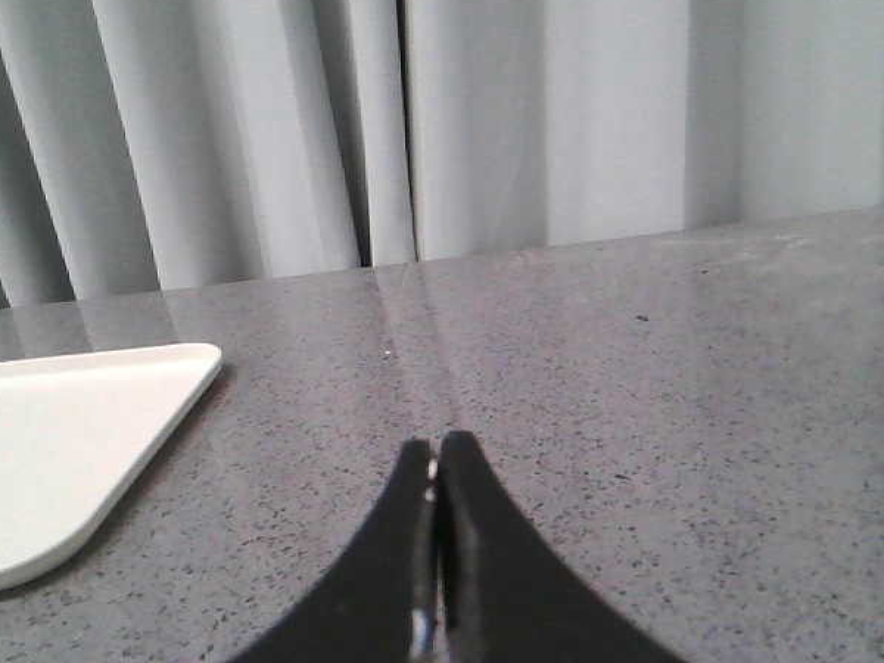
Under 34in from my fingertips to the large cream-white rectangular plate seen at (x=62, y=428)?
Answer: Yes
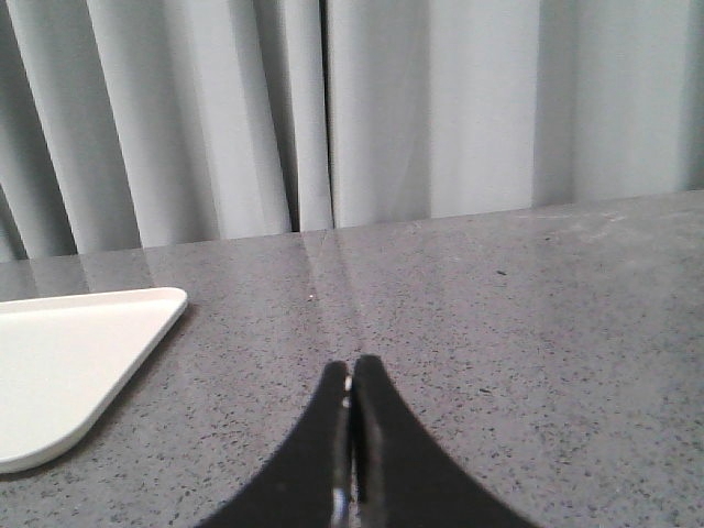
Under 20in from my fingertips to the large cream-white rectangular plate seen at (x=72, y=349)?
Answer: Yes
